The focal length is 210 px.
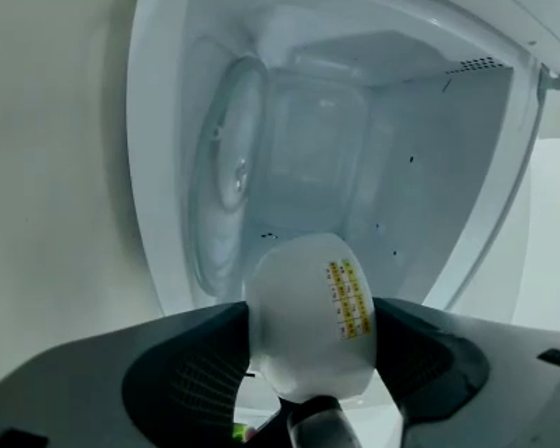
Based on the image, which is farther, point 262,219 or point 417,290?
point 262,219

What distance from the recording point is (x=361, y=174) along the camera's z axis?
322mm

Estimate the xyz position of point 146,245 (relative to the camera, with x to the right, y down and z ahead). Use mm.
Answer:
(-82, 15, 123)

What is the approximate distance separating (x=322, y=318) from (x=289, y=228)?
313 millimetres

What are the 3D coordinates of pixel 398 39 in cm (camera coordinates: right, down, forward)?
(7.2, -11.6, 9.0)

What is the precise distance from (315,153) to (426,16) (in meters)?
0.29

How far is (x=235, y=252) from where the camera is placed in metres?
0.28

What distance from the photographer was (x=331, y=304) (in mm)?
81

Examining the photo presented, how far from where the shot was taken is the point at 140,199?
0.353 feet

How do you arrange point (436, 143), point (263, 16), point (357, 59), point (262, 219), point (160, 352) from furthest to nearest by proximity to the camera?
point (262, 219) > point (357, 59) > point (436, 143) > point (263, 16) > point (160, 352)

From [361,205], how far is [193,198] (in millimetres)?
276

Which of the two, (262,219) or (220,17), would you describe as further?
(262,219)

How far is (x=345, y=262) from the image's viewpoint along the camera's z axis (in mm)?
88

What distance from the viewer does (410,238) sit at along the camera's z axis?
17.7 centimetres

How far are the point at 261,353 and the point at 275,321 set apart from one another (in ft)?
0.07

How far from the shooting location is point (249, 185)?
29.2 centimetres

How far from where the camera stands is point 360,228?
0.33 metres
